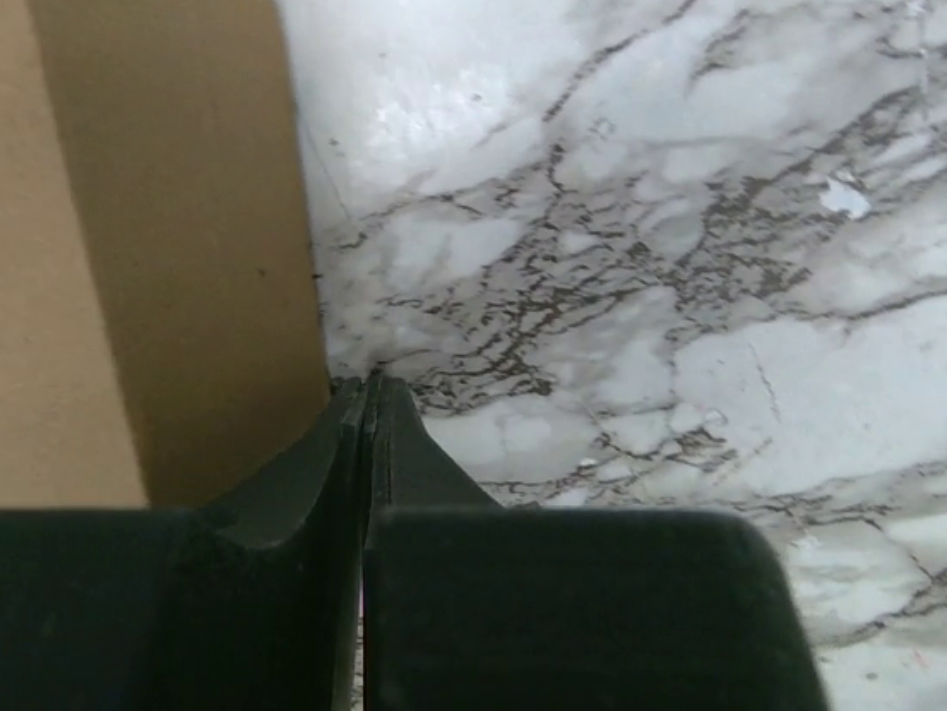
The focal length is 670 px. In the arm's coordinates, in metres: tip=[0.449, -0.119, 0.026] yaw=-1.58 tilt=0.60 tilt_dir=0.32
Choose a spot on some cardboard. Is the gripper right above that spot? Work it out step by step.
Cardboard: at (84, 317)
Where the gripper would land: (380, 379)
Offset right in the picture ≈ -0.024 m
Offset up in the picture ≈ 0.035 m
Picture right, in the arm's axes = (cos(yaw), sin(yaw)) = (cos(-1.58), sin(-1.58)) = (-0.009, -1.000)
Picture up, in the arm's axes = (-sin(yaw), cos(yaw)) = (1.000, -0.009)
Move = offset right · picture right + offset up · picture up = -0.024 · (-0.009, -1.000) + 0.035 · (1.000, -0.009) = (0.035, 0.024) m
Target = tip + move = (0.449, -0.119) + (0.035, 0.024) = (0.484, -0.095) m
Distance to move = √(0.035² + 0.024²) = 0.042 m
Lined up (within 0.02 m)? 0.042 ≥ 0.02, so no
